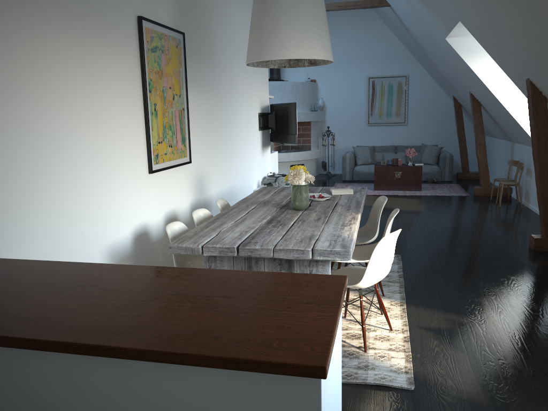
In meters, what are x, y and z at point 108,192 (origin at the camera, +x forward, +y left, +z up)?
(3.22, 1.12, 0.09)

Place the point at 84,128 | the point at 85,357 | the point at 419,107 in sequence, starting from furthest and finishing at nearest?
the point at 419,107, the point at 84,128, the point at 85,357

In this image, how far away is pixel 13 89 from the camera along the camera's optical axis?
238 centimetres

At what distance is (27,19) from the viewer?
2460 mm

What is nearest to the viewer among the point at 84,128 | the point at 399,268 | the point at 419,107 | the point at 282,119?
the point at 84,128

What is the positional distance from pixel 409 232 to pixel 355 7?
495 centimetres

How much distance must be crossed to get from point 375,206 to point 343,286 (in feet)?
8.95

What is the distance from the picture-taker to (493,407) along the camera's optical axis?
252cm

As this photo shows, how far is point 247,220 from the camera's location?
3583mm

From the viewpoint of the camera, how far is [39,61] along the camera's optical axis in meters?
2.55

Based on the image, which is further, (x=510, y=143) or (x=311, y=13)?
(x=510, y=143)

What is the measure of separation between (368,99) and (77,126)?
32.1 feet

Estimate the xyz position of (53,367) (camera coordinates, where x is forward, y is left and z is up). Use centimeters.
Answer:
(150, 69, -51)

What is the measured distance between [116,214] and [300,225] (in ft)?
4.24

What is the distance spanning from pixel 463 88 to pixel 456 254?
4702 millimetres

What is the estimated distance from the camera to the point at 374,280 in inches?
122

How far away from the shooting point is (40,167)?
2.57 metres

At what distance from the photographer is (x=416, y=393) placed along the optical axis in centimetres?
267

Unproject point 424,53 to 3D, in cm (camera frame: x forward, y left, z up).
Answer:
(964, -305, 309)

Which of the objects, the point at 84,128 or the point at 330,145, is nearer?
the point at 84,128

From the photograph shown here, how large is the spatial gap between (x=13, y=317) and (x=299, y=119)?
1000cm

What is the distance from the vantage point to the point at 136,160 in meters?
3.57

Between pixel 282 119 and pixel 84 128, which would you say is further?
pixel 282 119
